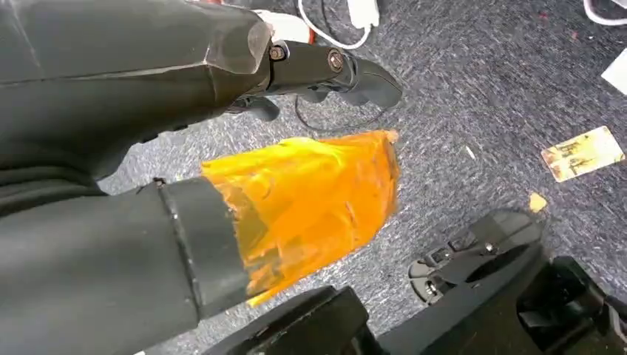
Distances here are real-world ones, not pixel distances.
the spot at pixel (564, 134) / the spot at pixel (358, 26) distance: 43 cm
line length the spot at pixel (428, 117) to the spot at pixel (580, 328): 49 cm
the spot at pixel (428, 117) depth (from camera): 60 cm
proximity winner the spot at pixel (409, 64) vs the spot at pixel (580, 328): the spot at pixel (580, 328)
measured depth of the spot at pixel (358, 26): 66 cm
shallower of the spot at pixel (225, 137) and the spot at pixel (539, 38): the spot at pixel (539, 38)
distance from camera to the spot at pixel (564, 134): 49 cm
